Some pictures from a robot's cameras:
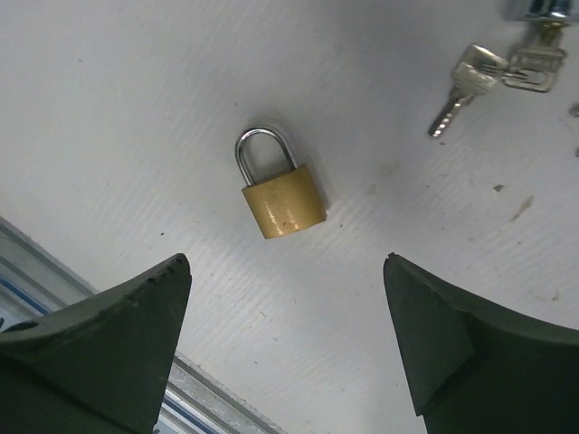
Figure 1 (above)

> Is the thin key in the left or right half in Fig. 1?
right
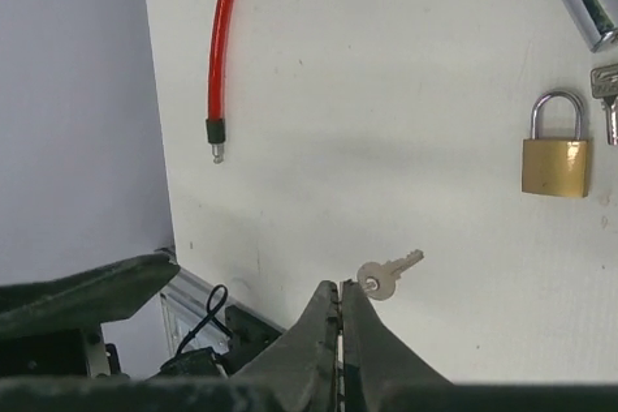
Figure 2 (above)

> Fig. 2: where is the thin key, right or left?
right
